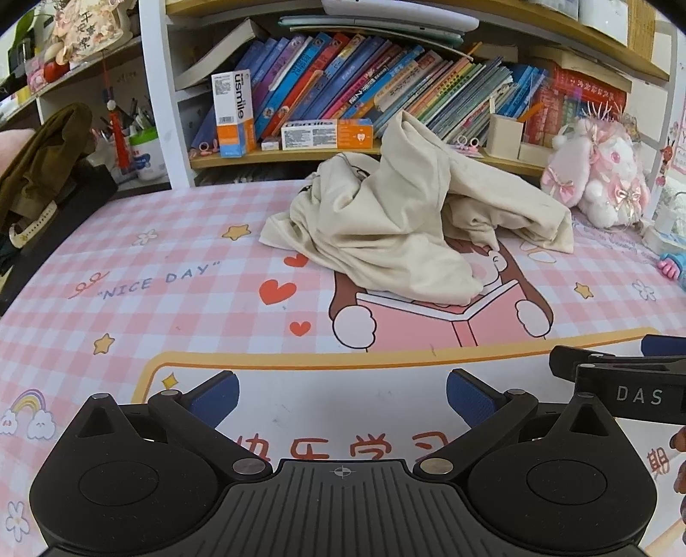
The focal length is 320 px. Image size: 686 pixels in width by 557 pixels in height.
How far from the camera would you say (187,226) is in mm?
381

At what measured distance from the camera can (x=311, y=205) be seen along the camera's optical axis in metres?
0.304

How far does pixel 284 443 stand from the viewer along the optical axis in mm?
177

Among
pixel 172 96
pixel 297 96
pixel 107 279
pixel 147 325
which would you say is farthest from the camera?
pixel 297 96

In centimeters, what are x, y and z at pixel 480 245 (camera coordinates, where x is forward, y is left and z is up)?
(33.1, -15.1, 5.5)

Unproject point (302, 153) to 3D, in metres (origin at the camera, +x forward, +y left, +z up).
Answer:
(0.463, 0.064, 0.222)

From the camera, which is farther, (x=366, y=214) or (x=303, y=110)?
(x=303, y=110)

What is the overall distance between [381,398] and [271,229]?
211 millimetres

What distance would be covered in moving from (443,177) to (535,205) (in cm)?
13.9

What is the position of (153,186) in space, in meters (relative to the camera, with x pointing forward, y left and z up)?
(0.525, 0.373, 0.214)

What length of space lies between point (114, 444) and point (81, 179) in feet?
2.104

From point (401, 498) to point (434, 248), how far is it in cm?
24.0

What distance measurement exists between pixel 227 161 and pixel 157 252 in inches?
8.49

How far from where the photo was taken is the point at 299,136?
45.6 cm

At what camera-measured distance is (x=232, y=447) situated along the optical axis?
67mm

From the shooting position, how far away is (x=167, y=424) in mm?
73

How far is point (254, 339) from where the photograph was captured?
24.0cm

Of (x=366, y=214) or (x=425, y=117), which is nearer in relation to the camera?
(x=366, y=214)

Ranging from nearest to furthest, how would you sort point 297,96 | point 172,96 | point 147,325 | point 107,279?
point 147,325
point 107,279
point 172,96
point 297,96

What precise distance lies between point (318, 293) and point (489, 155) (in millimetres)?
404

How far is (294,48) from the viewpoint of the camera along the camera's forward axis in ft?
1.317

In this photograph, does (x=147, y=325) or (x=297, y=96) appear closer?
(x=147, y=325)

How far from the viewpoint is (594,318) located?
247 mm
